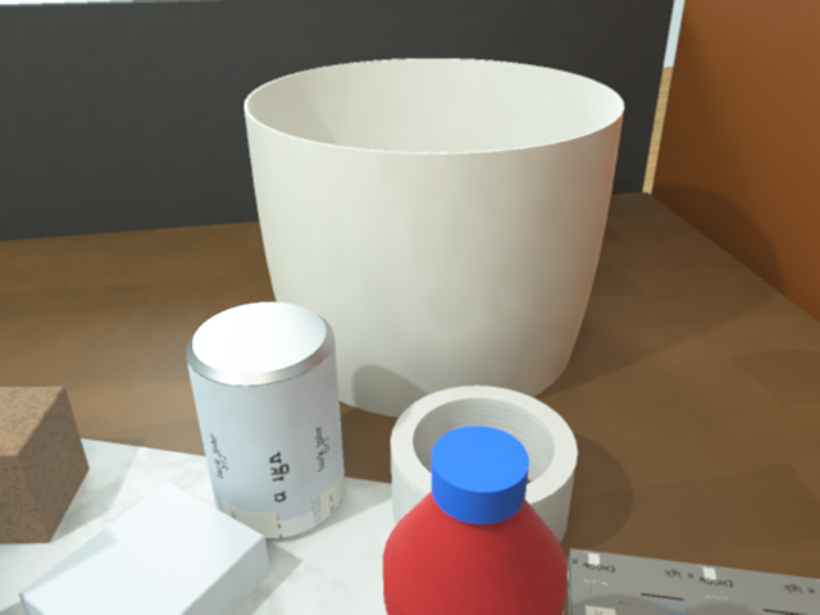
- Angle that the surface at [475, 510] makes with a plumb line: 0 deg
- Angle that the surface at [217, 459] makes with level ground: 89 deg
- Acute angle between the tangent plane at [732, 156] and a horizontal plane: 90 deg
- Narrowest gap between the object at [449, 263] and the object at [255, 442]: 43 mm
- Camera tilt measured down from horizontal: 30 deg
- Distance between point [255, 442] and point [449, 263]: 145 mm
